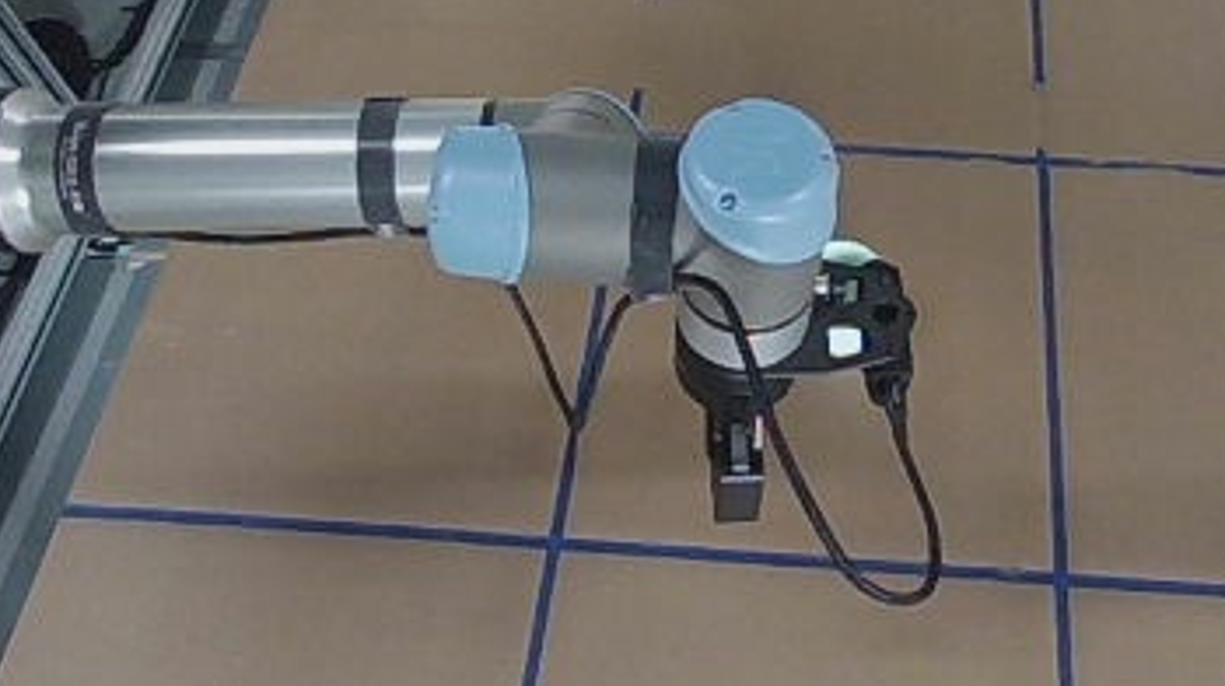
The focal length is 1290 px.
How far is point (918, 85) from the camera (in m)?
1.289
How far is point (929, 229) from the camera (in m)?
1.194
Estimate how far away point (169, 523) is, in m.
1.033
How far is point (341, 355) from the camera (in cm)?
112.2
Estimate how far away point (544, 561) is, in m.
1.017
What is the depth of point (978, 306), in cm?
115.1
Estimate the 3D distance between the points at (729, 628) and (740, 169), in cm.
51.8
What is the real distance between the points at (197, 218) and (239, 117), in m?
0.062
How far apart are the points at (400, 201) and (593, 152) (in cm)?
16.9
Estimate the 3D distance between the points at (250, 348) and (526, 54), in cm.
39.0
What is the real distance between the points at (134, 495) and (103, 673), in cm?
13.9
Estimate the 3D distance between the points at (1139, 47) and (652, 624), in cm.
74.2
